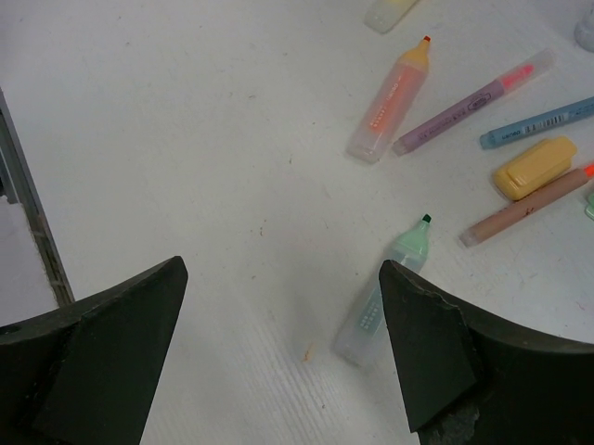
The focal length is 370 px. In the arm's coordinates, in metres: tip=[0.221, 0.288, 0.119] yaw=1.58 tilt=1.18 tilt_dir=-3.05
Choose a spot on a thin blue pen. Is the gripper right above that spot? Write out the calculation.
Thin blue pen: at (553, 120)
Spot straight below the gripper: (318, 294)
Offset right in the image ~ 0.156 m
Offset up in the image ~ 0.106 m
Image right, in the arm's axes = (cos(yaw), sin(yaw)) = (cos(1.58), sin(1.58)) = (-0.009, 1.000)
Image up, in the arm's axes = (-sin(yaw), cos(yaw)) = (-1.000, -0.009)
Move = offset right * image right + offset up * image up = 0.156 * (-0.009, 1.000) + 0.106 * (-1.000, -0.009) = (-0.107, 0.155) m
New position = tip + move = (0.221, 0.288) + (-0.107, 0.155) = (0.114, 0.443) m
Distance to move = sqrt((-0.107)**2 + 0.155**2) = 0.188 m
Lined up (within 0.02 m)? 0.188 >= 0.02, so no
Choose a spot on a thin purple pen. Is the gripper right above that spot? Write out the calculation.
Thin purple pen: at (543, 60)
Spot straight below the gripper: (318, 294)
Offset right in the image ~ 0.158 m
Offset up in the image ~ 0.153 m
Image right, in the arm's axes = (cos(yaw), sin(yaw)) = (cos(1.58), sin(1.58)) = (-0.009, 1.000)
Image up, in the arm's axes = (-sin(yaw), cos(yaw)) = (-1.000, -0.009)
Move = offset right * image right + offset up * image up = 0.158 * (-0.009, 1.000) + 0.153 * (-1.000, -0.009) = (-0.154, 0.157) m
New position = tip + move = (0.221, 0.288) + (-0.154, 0.157) = (0.067, 0.445) m
Distance to move = sqrt((-0.154)**2 + 0.157**2) = 0.220 m
Lined up (within 0.02 m)? 0.220 >= 0.02, so no
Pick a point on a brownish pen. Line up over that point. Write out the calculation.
Brownish pen: at (578, 176)
Spot straight below the gripper: (318, 294)
Offset right in the image ~ 0.163 m
Offset up in the image ~ 0.067 m
Image right, in the arm's axes = (cos(yaw), sin(yaw)) = (cos(1.58), sin(1.58)) = (-0.009, 1.000)
Image up, in the arm's axes = (-sin(yaw), cos(yaw)) = (-1.000, -0.009)
Move = offset right * image right + offset up * image up = 0.163 * (-0.009, 1.000) + 0.067 * (-1.000, -0.009) = (-0.068, 0.162) m
New position = tip + move = (0.221, 0.288) + (-0.068, 0.162) = (0.153, 0.450) m
Distance to move = sqrt((-0.068)**2 + 0.162**2) = 0.176 m
Already lined up (within 0.02 m)? 0.176 >= 0.02, so no
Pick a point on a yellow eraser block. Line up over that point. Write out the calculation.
Yellow eraser block: at (548, 159)
Spot straight below the gripper: (318, 294)
Offset right in the image ~ 0.145 m
Offset up in the image ~ 0.076 m
Image right, in the arm's axes = (cos(yaw), sin(yaw)) = (cos(1.58), sin(1.58)) = (-0.009, 1.000)
Image up, in the arm's axes = (-sin(yaw), cos(yaw)) = (-1.000, -0.009)
Move = offset right * image right + offset up * image up = 0.145 * (-0.009, 1.000) + 0.076 * (-1.000, -0.009) = (-0.077, 0.144) m
New position = tip + move = (0.221, 0.288) + (-0.077, 0.144) = (0.144, 0.432) m
Distance to move = sqrt((-0.077)**2 + 0.144**2) = 0.163 m
Already lined up (within 0.02 m)? 0.163 >= 0.02, so no
